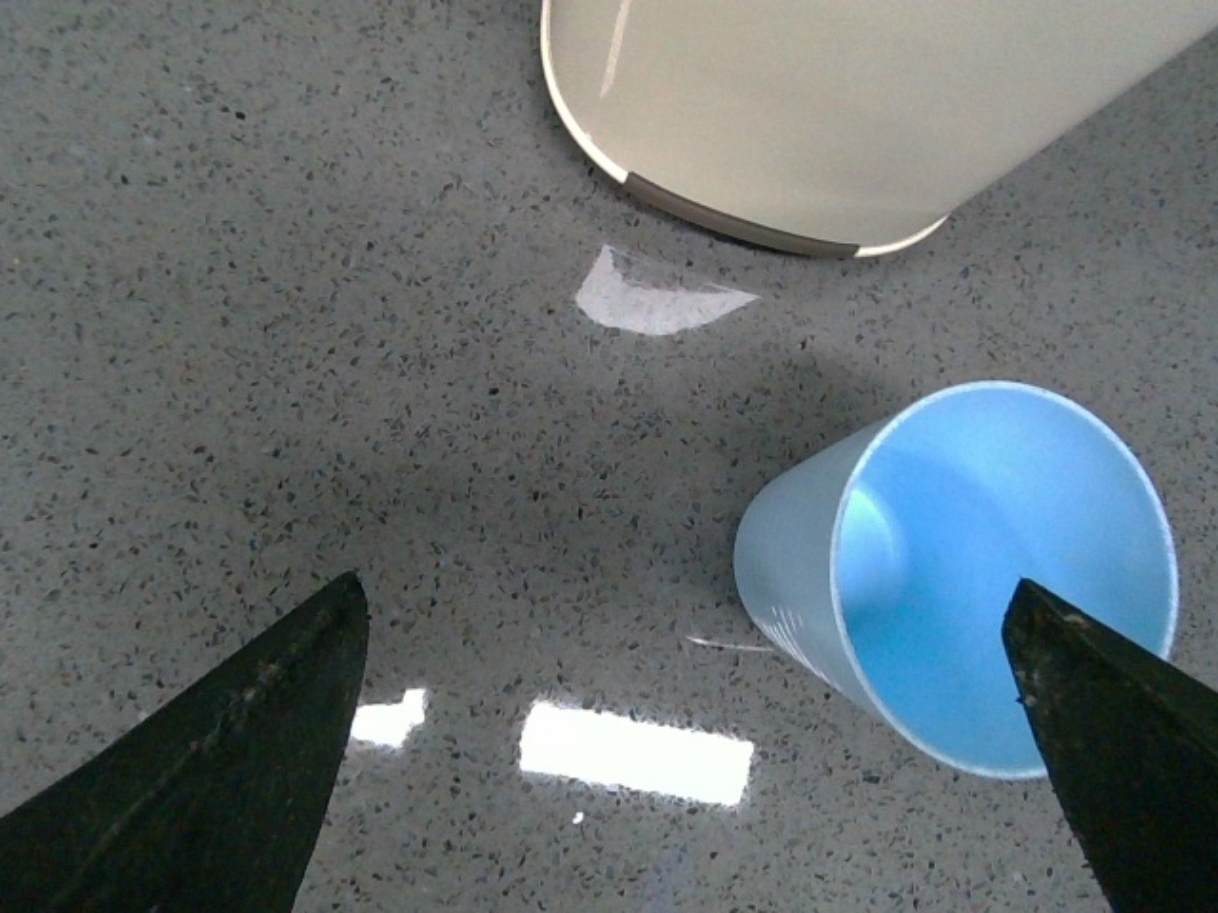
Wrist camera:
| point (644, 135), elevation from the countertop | 0.040 m |
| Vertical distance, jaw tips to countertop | 0.111 m |
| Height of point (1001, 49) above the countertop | 0.105 m |
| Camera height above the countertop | 0.211 m |
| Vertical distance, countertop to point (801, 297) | 0.000 m |
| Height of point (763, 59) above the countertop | 0.082 m |
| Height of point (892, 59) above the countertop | 0.094 m |
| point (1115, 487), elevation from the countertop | 0.077 m |
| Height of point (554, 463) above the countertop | 0.000 m |
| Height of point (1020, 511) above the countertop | 0.053 m |
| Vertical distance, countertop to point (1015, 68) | 0.101 m |
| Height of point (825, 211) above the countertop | 0.038 m |
